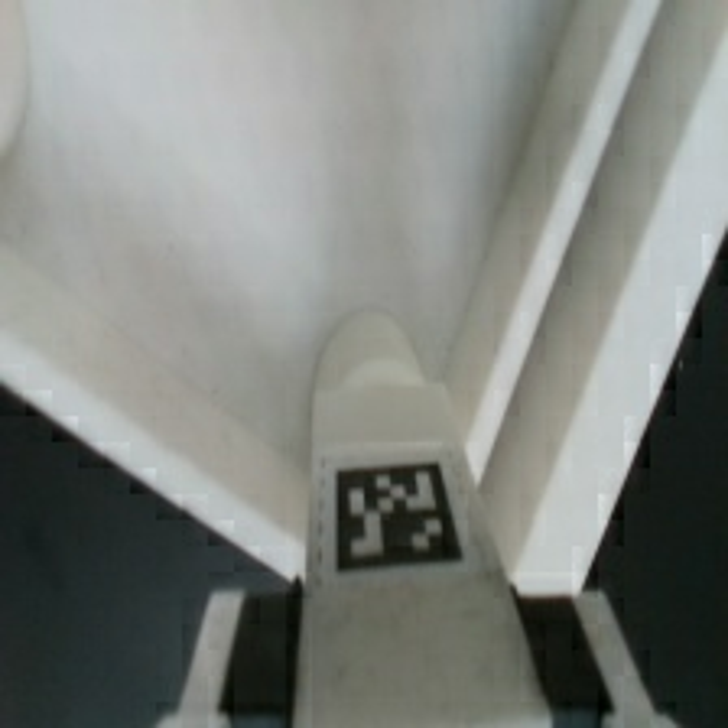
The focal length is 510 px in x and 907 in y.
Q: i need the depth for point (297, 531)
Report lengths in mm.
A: 129 millimeters
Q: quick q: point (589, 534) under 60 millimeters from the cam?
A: no
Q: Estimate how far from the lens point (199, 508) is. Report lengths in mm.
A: 121 millimeters
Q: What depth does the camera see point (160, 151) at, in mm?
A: 130 millimeters
